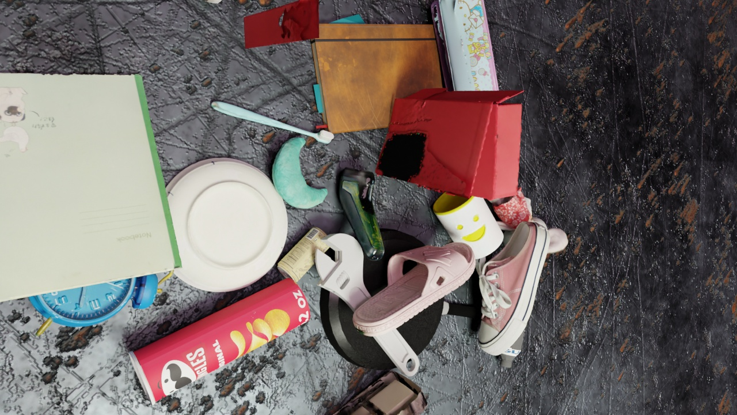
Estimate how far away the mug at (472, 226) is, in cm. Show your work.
Edge pixels: (444, 193), (486, 256)
Real size across the line of sight ≈ 13.0 cm
Apparent size = √((486 − 444)² + (256 − 193)²) = 76 px
Focal length ≈ 530 px
Distance from the camera = focal length × real size ÷ apparent size = 530 × 13.0 ÷ 76 = 90.7 cm
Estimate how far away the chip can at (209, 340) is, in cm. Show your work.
Edge pixels: (139, 380), (306, 297)
Real size across the line of sight ≈ 24.2 cm
Apparent size = √((306 − 139)² + (380 − 297)²) = 186 px
Distance from the camera = focal length × real size ÷ apparent size = 530 × 24.2 ÷ 186 = 69.0 cm
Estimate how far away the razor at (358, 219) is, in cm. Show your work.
Edge pixels: (353, 169), (366, 257)
Real size across the line of sight ≈ 13.1 cm
Apparent size = √((366 − 353)² + (257 − 169)²) = 89 px
Distance from the camera = focal length × real size ÷ apparent size = 530 × 13.1 ÷ 89 = 78.0 cm
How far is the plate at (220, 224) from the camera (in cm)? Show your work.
Edge pixels: (226, 158), (226, 292)
Real size across the line of sight ≈ 17.9 cm
Apparent size = 292 − 158 = 134 px
Distance from the camera = focal length × real size ÷ apparent size = 530 × 17.9 ÷ 134 = 70.8 cm
